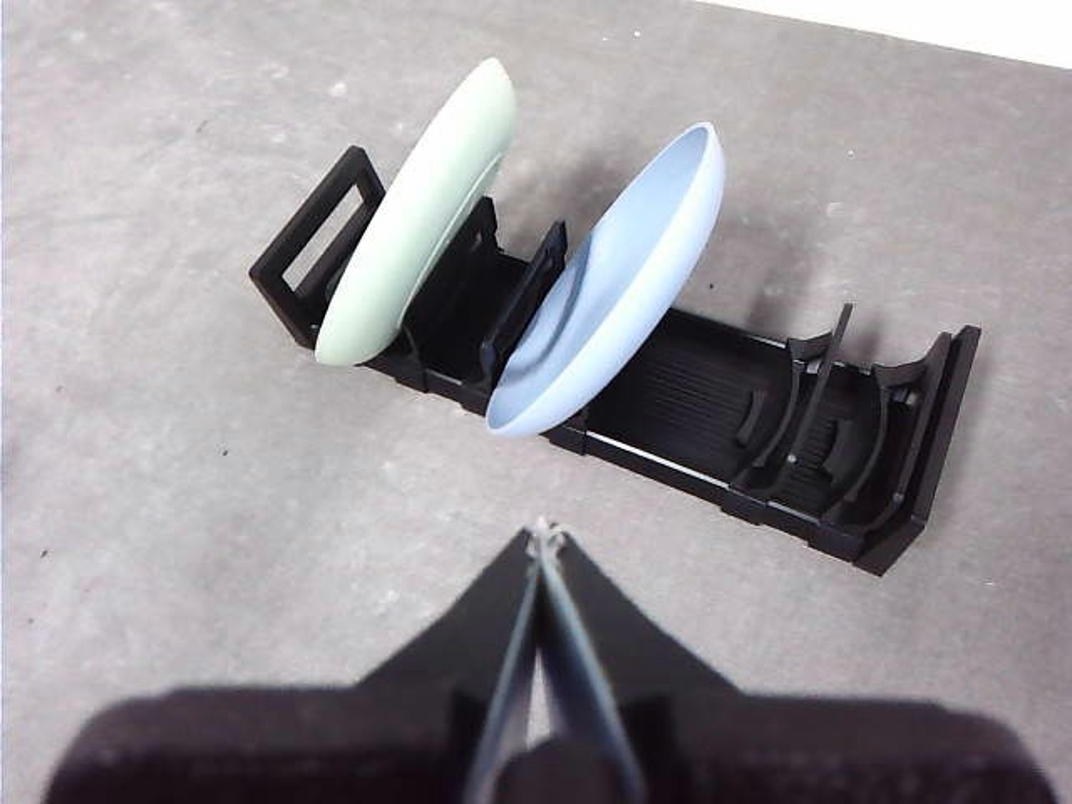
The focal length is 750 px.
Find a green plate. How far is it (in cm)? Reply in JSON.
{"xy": [421, 208], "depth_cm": 33.4}
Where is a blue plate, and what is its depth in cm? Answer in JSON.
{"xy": [620, 302], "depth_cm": 31.1}
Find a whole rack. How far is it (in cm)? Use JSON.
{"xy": [704, 404], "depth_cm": 46.2}
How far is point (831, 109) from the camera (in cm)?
57.5
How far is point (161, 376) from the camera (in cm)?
52.3
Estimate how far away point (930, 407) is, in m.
0.38
